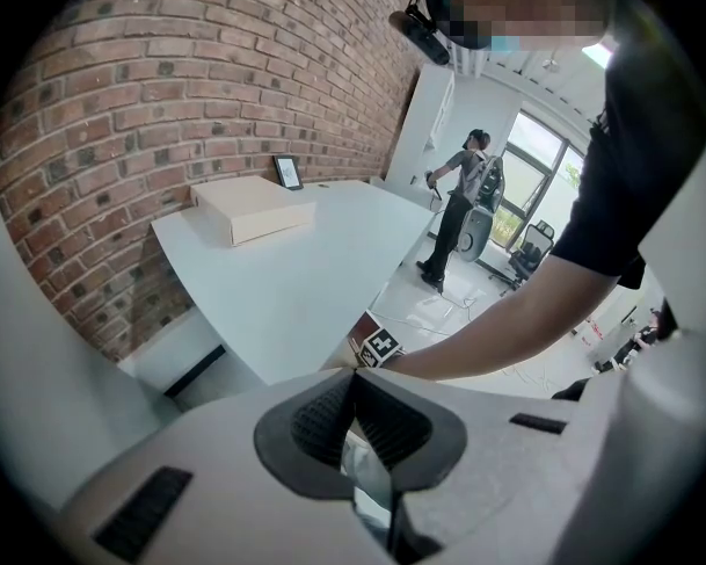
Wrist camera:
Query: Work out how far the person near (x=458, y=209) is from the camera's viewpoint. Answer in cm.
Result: 142.4 centimeters.
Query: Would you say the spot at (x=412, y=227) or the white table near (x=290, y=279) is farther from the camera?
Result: The spot at (x=412, y=227).
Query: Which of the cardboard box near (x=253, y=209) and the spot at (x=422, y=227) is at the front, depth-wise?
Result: The cardboard box near (x=253, y=209).
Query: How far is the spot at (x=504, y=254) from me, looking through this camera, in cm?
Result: 234.2 centimeters.
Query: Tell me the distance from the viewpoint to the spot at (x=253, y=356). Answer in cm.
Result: 19.2 centimeters.
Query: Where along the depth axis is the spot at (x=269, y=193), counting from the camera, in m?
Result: 0.424 meters.
